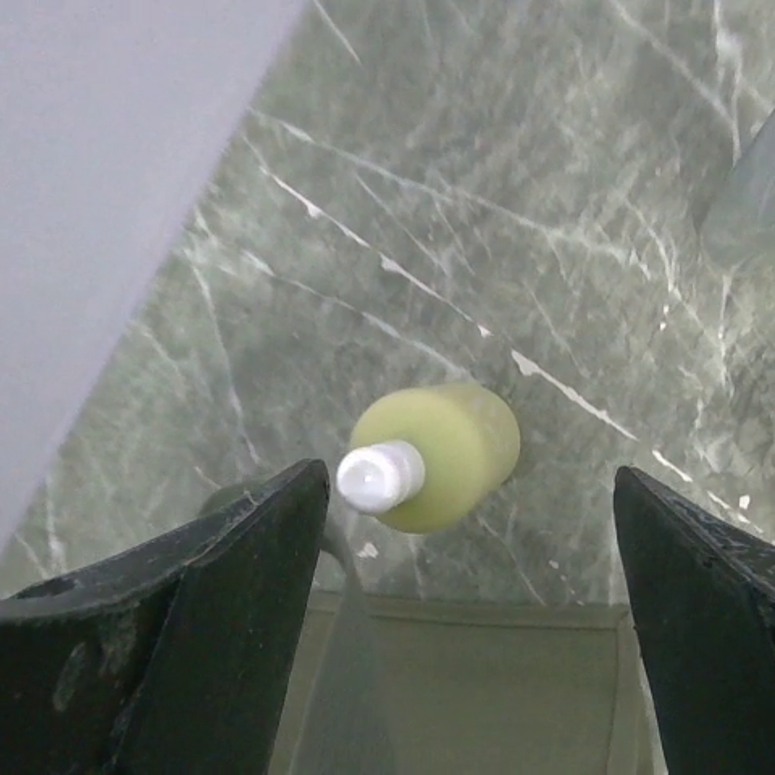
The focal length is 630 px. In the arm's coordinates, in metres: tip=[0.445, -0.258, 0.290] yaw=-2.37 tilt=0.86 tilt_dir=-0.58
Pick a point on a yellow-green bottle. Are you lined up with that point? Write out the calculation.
Yellow-green bottle: pixel (433, 448)
Spot straight below the gripper: (587, 406)
Offset right in the image: about -0.063 m
Offset up in the image: about -0.015 m
Image right, in the arm's axes = (cos(yaw), sin(yaw)) = (cos(-2.37), sin(-2.37)) = (-0.717, -0.697)
Image up, in the arm's axes = (-sin(yaw), cos(yaw)) = (0.697, -0.717)
Move = offset right * image right + offset up * image up = -0.063 * (-0.717, -0.697) + (-0.015) * (0.697, -0.717) = (0.035, 0.055) m
New position = tip + move = (0.445, -0.258) + (0.035, 0.055) = (0.480, -0.203) m
Length of the move = sqrt(0.035^2 + 0.055^2) = 0.065 m
Lined up (within 0.02 m)? 0.065 >= 0.02, so no
